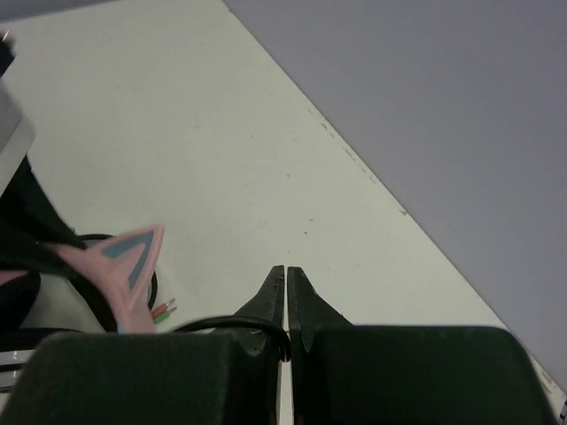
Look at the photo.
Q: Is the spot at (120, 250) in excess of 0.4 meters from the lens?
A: no
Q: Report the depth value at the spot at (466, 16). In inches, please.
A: 17.1 inches
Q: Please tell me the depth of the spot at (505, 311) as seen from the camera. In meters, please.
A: 0.630 meters
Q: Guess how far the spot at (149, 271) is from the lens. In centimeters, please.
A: 21.3 centimeters
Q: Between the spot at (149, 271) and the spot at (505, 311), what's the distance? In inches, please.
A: 25.7 inches
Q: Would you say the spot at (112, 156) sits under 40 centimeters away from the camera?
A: no
